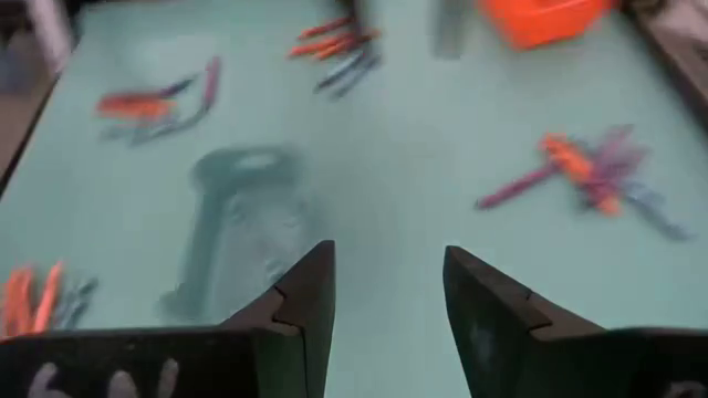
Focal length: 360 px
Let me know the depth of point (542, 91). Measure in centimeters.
39 cm.
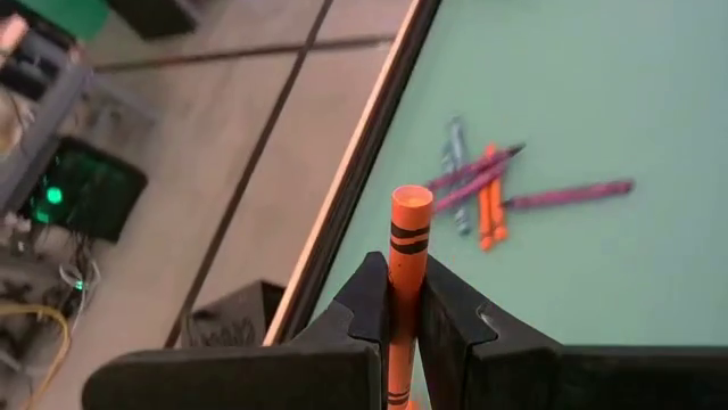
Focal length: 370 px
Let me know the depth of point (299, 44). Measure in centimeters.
220 cm.
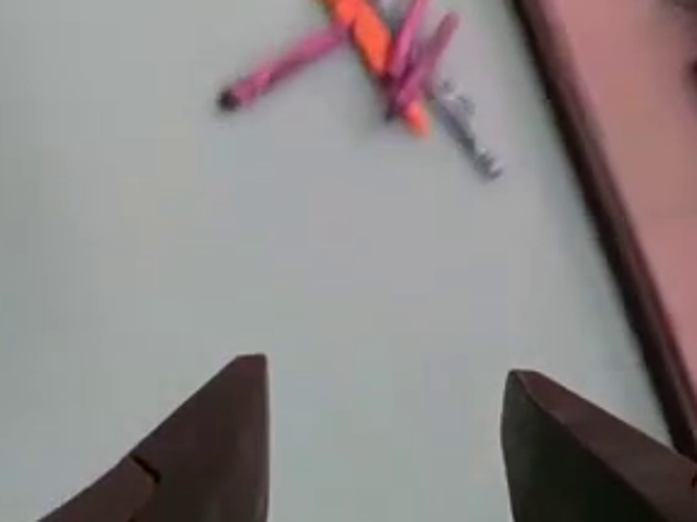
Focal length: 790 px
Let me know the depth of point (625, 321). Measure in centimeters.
47 cm.
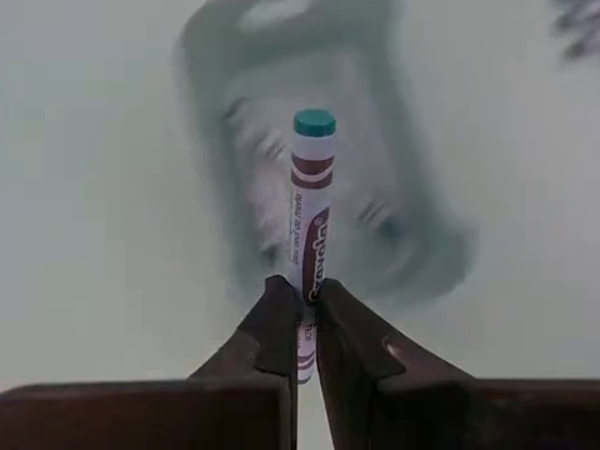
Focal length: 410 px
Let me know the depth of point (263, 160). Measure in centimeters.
23 cm.
